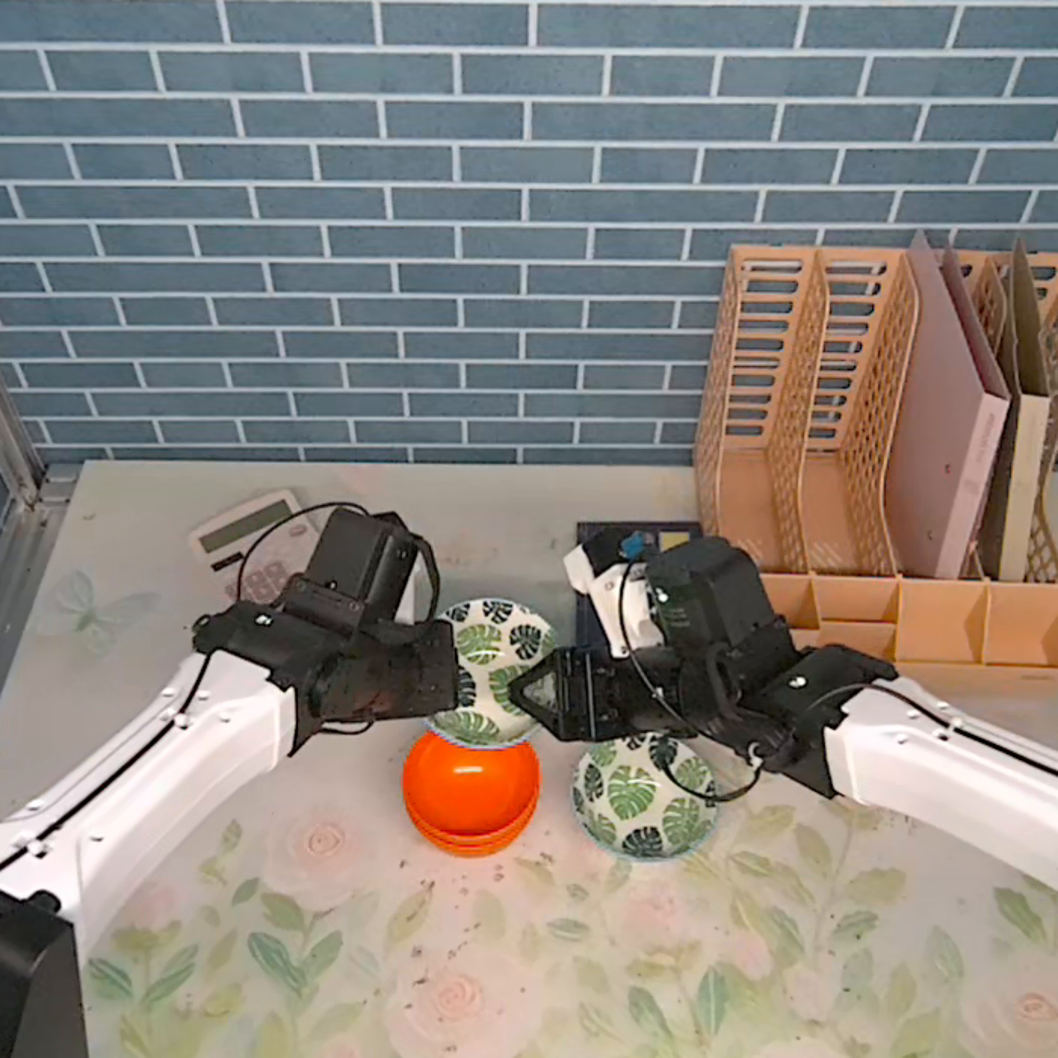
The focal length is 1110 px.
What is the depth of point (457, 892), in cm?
92.6
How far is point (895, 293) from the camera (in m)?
1.062
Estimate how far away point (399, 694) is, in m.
0.756
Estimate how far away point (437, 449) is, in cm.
124.8
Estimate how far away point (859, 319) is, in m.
1.116
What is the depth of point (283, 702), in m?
0.585
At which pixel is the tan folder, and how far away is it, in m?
(1023, 487), 0.948 m
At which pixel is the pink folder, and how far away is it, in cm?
(945, 479), 97.5 cm
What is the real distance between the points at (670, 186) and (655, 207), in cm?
2.3
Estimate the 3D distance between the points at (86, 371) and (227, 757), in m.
0.750
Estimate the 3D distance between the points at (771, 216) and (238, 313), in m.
0.525
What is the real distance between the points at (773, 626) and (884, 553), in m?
0.532
